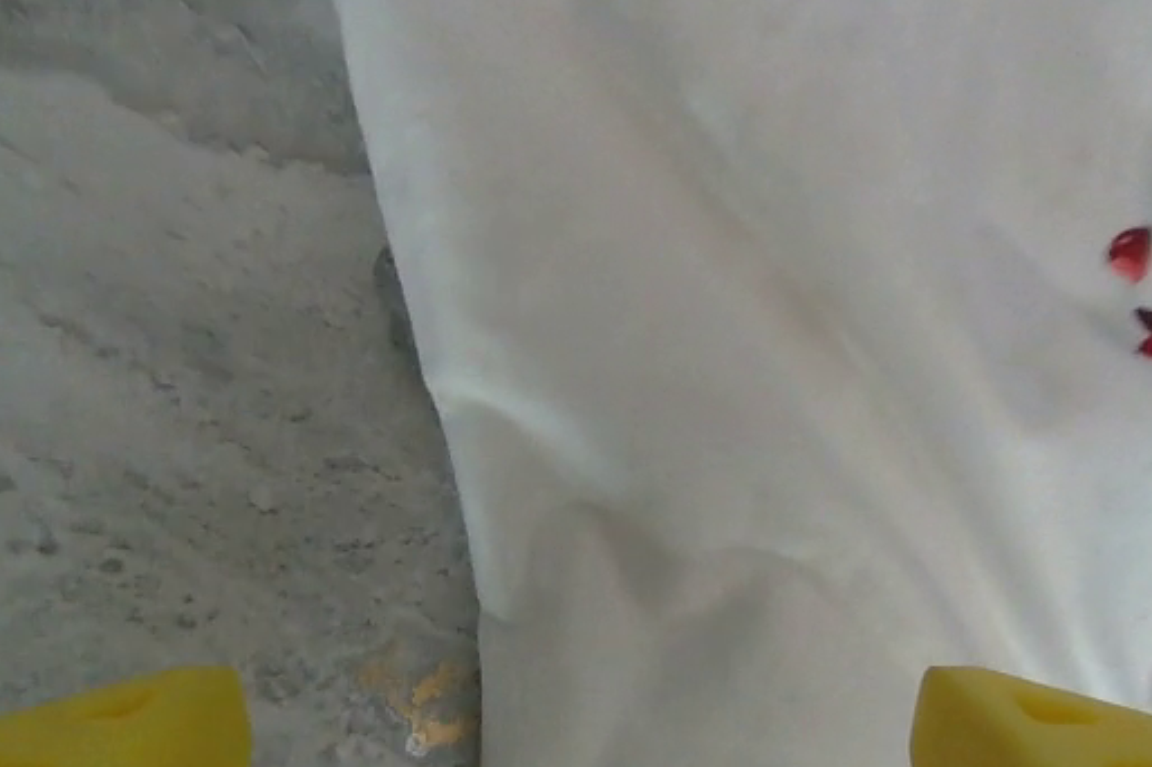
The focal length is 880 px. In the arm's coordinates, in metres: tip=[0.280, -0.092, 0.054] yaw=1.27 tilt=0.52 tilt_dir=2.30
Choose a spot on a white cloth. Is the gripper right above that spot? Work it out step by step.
White cloth: pixel (767, 146)
Going straight down, the gripper lands at: (506, 621)
Offset right in the picture ≈ 0.039 m
Offset up in the picture ≈ 0.072 m
Picture right, in the arm's axes = (cos(yaw), sin(yaw)) = (cos(1.27), sin(1.27)) = (0.296, 0.955)
Picture up, in the arm's axes = (-sin(yaw), cos(yaw)) = (-0.955, 0.296)
Move = offset right × picture right + offset up × picture up = 0.039 × (0.296, 0.955) + 0.072 × (-0.955, 0.296) = (-0.057, 0.059) m
New position = tip + move = (0.280, -0.092) + (-0.057, 0.059) = (0.223, -0.033) m
Length of the move = √((-0.057)² + 0.059²) = 0.082 m
Lined up (within 0.02 m)? 0.082 ≥ 0.02, so no
